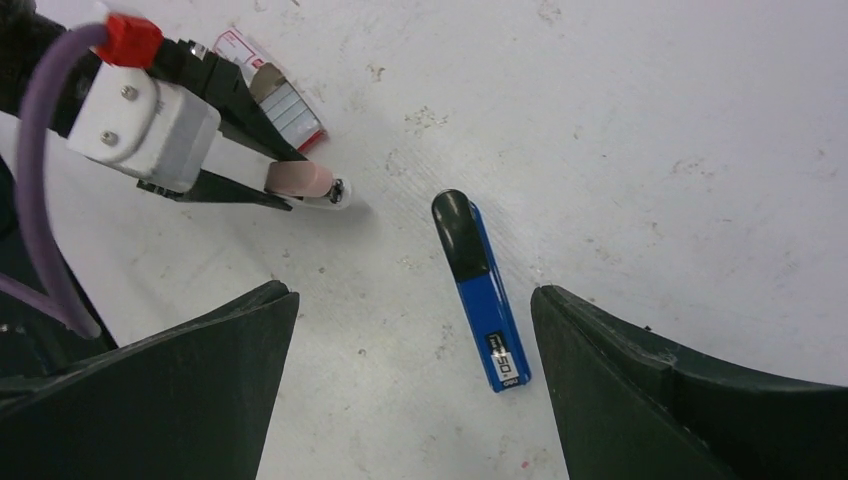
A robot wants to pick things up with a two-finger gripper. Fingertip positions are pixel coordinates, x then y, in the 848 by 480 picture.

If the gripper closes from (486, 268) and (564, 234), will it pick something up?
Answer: No

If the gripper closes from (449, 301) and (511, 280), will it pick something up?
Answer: Yes

